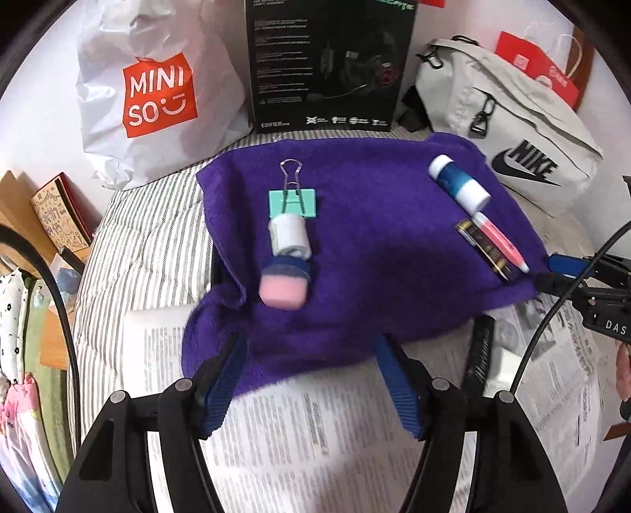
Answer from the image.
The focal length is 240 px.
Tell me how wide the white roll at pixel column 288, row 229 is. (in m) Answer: 0.028 m
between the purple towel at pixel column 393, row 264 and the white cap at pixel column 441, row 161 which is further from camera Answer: the white cap
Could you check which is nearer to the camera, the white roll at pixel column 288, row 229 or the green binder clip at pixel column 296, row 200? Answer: the white roll
